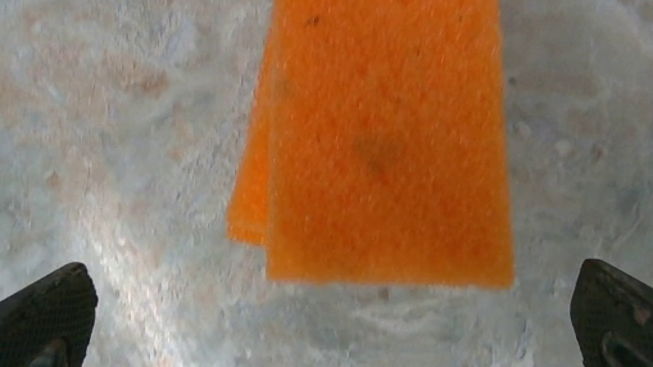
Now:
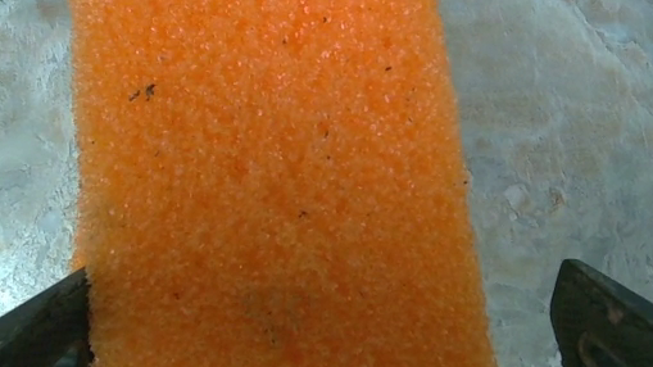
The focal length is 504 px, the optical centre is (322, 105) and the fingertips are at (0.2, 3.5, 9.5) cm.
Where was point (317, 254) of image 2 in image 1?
[404, 123]
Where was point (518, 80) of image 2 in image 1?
[576, 62]
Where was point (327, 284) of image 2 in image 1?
[408, 141]
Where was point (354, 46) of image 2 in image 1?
[440, 4]
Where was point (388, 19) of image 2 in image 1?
out of view
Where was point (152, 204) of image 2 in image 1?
[311, 84]
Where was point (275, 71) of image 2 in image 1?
[390, 15]
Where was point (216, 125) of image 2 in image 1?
[352, 43]
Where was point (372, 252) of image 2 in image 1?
[438, 124]
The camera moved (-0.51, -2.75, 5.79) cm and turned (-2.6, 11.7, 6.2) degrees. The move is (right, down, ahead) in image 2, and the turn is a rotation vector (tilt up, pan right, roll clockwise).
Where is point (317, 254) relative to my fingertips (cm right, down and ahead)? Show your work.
In image 1: (404, 123)
Lens distortion: small
Without the rotation = (404, 123) rotated by (2.6, -11.7, -6.2) degrees = (301, 97)
Shift in y = 97 − 254 = -157 px
Pixels from centre = 97 − 105 = -8 px
Depth = (focal length × move down − pixels from centre × move ahead) ÷ shift = (504 × (-2.75) − (-8) × 5.79) ÷ (-157) = (-1386 − (-46.32)) ÷ (-157) = -1339.68 ÷ (-157) = 8.5 cm
Right of the camera = (x − centre x) × depth ÷ focal length = (317 − 322) × 8.5 ÷ 504 = -0.1 cm
Down from the camera = (y − centre y) × depth ÷ focal length = (254 − 105) × 8.5 ÷ 504 = 2.5 cm
From the fingertips = (right, down, depth) − fingertips = (-0.1, 2.5, 8.5) − (0.2, 3.5, 9.5) = (-0.3, -1.0, -1.0) cm
Between the fingers? maybe
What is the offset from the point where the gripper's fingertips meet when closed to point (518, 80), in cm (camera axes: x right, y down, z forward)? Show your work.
In image 1: (576, 62)
Lens distortion: small
Without the rotation = (576, 62) rotated by (2.6, -11.7, -6.2) degrees = (452, 23)
Shift in x = 452 − 518 = -66 px
Pixels from centre = 452 − 322 = 130 px
Depth = (focal length × move right − pixels from centre × move ahead) ÷ shift = (504 × (-0.51) − 130 × 5.79) ÷ (-66) = (-257.04 − 752.7) ÷ (-66) = -1009.74 ÷ (-66) = 15.3 cm
Right of the camera = (x − centre x) × depth ÷ focal length = (518 − 322) × 15.3 ÷ 504 = 6.0 cm
Down from the camera = (y − centre y) × depth ÷ focal length = (80 − 105) × 15.3 ÷ 504 = -0.8 cm
From the fingertips = (right, down, depth) − fingertips = (6.0, -0.8, 15.3) − (0.2, 3.5, 9.5) = (5.8, -4.3, 5.8) cm
Between the fingers? no
